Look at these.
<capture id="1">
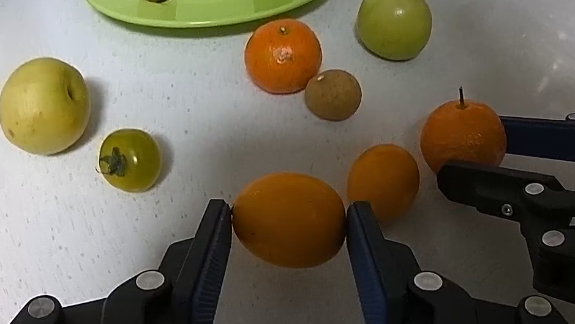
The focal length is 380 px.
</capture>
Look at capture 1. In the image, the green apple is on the right.
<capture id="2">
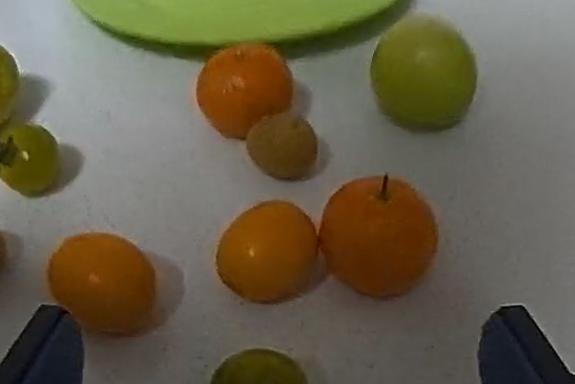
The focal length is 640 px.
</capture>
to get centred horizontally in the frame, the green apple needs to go left.
